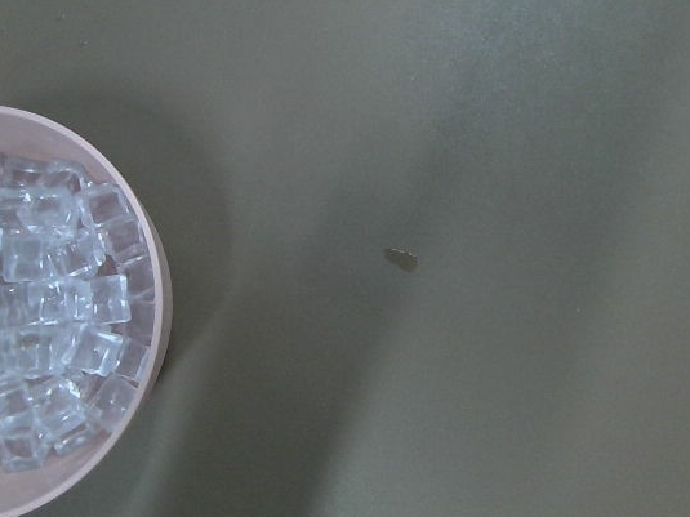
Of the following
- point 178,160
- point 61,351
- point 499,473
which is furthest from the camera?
point 178,160

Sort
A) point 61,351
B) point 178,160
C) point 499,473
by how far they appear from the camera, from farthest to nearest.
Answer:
point 178,160, point 499,473, point 61,351

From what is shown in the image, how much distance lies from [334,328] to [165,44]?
8.55 inches

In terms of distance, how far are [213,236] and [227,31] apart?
136mm

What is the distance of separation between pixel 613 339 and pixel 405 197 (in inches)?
5.90

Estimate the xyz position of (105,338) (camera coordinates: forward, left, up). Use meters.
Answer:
(0.314, 0.127, -0.042)

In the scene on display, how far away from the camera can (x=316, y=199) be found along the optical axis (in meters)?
0.376

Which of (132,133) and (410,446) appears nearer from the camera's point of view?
(410,446)

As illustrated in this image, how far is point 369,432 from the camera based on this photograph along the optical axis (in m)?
0.362

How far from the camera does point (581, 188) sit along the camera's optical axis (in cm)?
37.0

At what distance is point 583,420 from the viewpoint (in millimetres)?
358

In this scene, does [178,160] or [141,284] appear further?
[178,160]

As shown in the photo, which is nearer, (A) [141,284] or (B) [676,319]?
(A) [141,284]

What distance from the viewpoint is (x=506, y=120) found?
1.231ft

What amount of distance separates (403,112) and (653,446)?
24.9cm

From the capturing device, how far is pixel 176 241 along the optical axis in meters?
0.377

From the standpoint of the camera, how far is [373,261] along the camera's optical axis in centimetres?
37.1

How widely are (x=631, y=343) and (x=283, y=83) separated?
0.268m

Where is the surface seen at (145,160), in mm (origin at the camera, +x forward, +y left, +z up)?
(382, 130, 64)

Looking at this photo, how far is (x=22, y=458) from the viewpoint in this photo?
0.319 meters

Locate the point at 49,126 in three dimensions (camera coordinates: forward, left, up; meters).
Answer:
(0.286, 0.145, 0.064)

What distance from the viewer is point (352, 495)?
359 mm

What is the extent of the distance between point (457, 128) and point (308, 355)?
0.556ft
